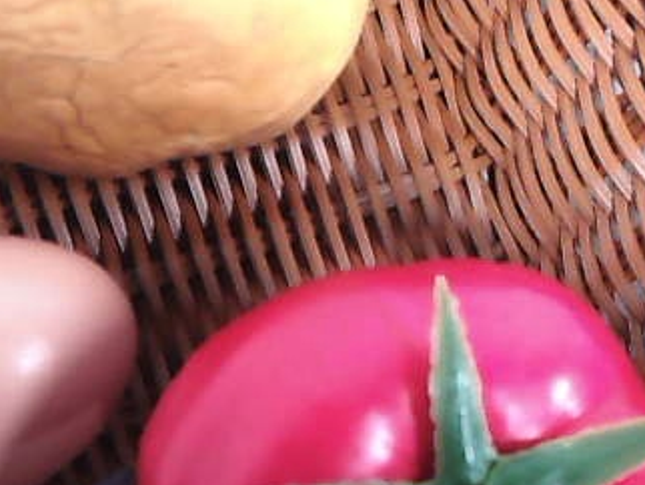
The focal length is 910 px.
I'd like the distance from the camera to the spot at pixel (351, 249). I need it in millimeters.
about 189 mm

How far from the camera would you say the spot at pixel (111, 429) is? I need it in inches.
about 7.0 in

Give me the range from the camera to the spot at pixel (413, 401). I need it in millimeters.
about 103 mm

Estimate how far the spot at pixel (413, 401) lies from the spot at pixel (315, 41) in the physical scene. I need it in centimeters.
about 7.5 cm

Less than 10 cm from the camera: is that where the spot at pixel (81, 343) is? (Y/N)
N

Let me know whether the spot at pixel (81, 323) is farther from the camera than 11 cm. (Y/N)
Y

